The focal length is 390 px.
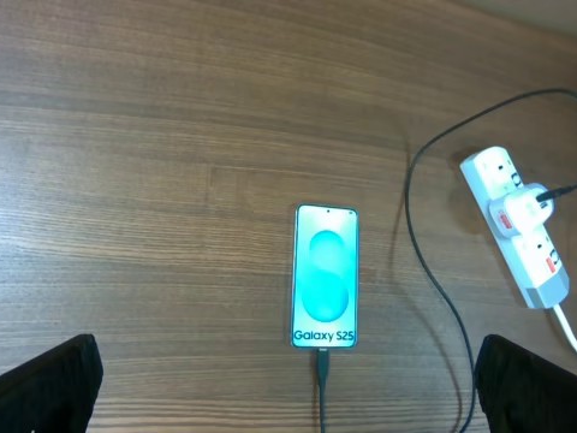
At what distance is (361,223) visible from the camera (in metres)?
0.438

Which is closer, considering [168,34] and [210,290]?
[210,290]

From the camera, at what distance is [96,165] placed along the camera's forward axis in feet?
1.216

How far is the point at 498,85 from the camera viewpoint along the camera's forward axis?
0.534 metres

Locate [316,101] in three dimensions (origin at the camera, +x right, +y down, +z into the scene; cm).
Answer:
(3.3, -13.2, 44.9)

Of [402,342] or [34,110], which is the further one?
[402,342]

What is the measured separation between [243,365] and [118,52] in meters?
0.336

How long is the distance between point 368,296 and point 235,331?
149mm

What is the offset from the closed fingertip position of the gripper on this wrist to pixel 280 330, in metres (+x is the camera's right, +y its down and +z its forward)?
(-0.008, 0.081, 0.297)

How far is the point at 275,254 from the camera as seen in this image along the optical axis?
15.91 inches

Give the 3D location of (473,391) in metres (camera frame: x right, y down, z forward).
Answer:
(0.212, 0.201, 0.441)

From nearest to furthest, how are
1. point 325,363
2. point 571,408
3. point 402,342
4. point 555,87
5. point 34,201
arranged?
point 571,408 < point 34,201 < point 325,363 < point 402,342 < point 555,87

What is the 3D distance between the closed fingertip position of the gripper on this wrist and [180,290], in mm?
298

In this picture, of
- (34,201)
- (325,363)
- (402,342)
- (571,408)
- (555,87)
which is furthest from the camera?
(555,87)

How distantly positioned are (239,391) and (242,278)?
10.7 cm

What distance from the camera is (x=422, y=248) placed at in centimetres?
45.5

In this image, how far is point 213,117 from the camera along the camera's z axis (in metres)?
0.411

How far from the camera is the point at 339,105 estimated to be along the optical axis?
45.7cm

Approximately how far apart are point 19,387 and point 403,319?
1.355 feet

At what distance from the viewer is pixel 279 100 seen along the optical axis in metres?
0.436

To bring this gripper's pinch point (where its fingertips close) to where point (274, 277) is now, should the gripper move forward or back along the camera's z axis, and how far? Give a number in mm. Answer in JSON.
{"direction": "forward", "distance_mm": 305}

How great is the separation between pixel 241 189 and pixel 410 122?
23.2cm

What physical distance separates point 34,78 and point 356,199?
34.4 centimetres

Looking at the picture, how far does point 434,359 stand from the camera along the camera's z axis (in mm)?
435

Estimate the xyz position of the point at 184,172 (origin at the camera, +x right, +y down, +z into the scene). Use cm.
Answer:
(-10.4, -4.4, 39.3)

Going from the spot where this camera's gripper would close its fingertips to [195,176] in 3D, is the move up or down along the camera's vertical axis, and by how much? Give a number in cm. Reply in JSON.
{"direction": "up", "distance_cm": 7.5}

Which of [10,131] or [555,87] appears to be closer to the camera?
[10,131]
